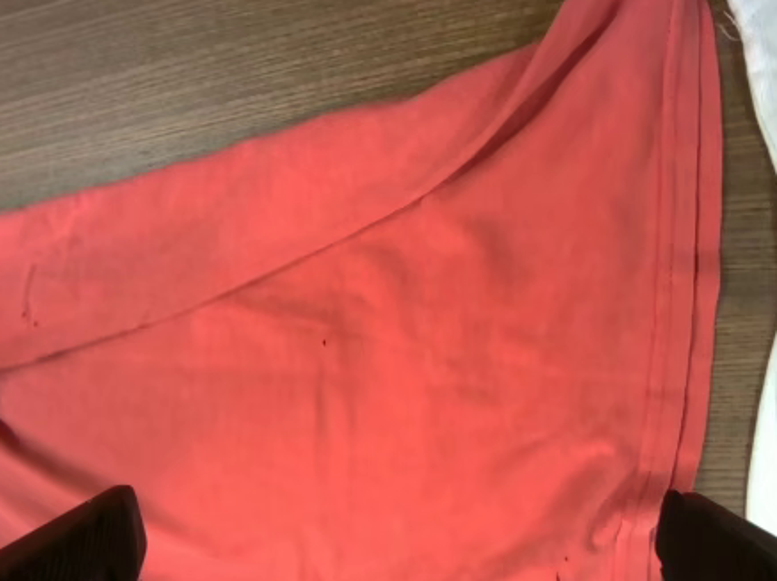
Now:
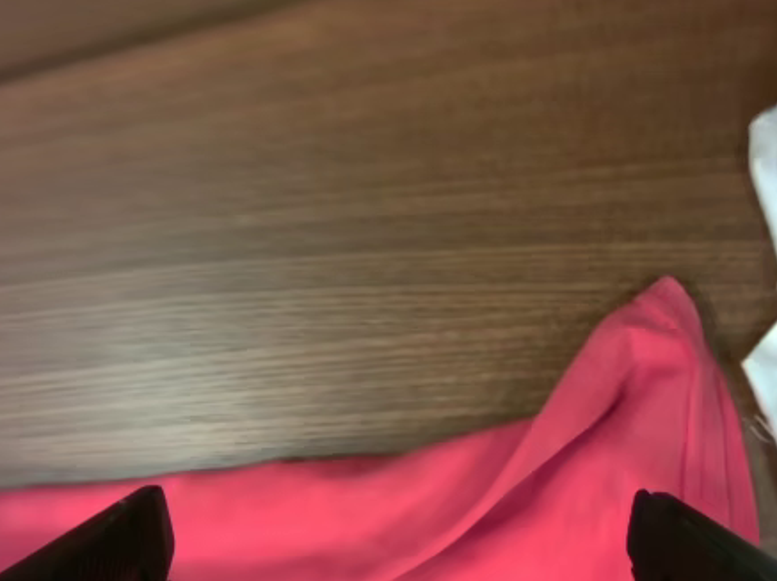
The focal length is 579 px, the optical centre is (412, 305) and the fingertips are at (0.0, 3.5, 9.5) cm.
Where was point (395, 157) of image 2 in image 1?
out of view
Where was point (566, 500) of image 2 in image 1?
[570, 100]
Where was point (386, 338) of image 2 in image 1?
out of view
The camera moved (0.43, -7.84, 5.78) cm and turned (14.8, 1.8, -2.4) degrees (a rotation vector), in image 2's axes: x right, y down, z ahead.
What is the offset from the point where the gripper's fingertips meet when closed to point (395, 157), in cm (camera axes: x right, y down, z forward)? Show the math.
Same point in image 1: out of view, so can't triangulate
Depth ≈ 21.9 cm
Right of the camera = (x - centre x) * depth / focal length = (395 - 412) * 21.9 / 579 = -0.6 cm
Down from the camera = (y - centre y) * depth / focal length = (157 - 305) * 21.9 / 579 = -5.6 cm
From the fingertips = (right, down, depth) - fingertips = (-0.6, -5.6, 21.9) - (0.0, 3.5, 9.5) = (-0.6, -9.1, 12.4) cm
Between the fingers? no
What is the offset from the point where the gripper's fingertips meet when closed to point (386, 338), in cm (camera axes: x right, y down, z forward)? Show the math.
Same point in image 1: out of view, so can't triangulate
Depth ≈ 21.3 cm
Right of the camera = (x - centre x) * depth / focal length = (386 - 412) * 21.3 / 579 = -1.0 cm
Down from the camera = (y - centre y) * depth / focal length = (338 - 305) * 21.3 / 579 = 1.2 cm
From the fingertips = (right, down, depth) - fingertips = (-1.0, 1.2, 21.3) - (0.0, 3.5, 9.5) = (-1.0, -2.3, 11.8) cm
Between the fingers? no
